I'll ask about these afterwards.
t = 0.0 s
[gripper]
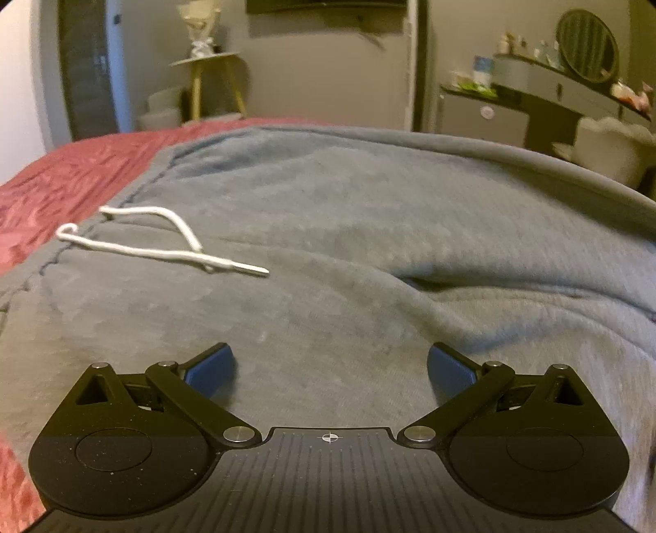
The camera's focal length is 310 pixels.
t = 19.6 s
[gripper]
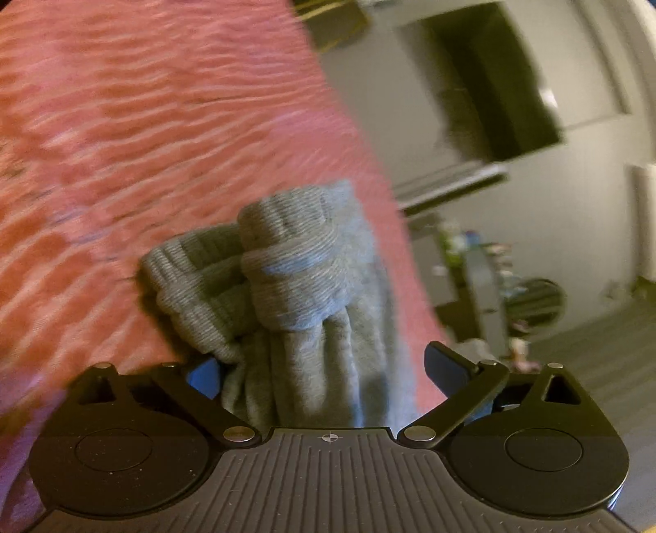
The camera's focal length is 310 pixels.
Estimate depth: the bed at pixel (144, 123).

It's roughly 12.4 cm from the lens.

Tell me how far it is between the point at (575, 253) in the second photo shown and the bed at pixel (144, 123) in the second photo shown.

Looks like 223.9 cm.

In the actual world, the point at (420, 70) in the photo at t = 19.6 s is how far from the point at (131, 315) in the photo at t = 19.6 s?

It's about 186.4 cm.

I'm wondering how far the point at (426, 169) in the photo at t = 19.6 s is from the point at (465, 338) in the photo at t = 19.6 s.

roughly 101.5 cm

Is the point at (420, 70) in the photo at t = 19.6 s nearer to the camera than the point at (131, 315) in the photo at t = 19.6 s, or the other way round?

The point at (131, 315) in the photo at t = 19.6 s is nearer.

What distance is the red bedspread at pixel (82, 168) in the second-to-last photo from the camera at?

Maybe 39.4 cm.

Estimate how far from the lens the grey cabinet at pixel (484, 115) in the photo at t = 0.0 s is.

That's 107.3 cm.

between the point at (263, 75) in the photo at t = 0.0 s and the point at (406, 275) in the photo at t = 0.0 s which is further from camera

Probably the point at (263, 75) in the photo at t = 0.0 s.

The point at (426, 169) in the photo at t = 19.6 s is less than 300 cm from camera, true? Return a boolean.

true

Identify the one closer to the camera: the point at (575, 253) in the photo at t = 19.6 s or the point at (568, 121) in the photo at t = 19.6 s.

The point at (568, 121) in the photo at t = 19.6 s is closer.

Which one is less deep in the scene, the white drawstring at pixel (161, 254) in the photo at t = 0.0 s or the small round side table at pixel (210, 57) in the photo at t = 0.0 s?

The white drawstring, I think.

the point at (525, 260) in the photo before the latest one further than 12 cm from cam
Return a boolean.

true

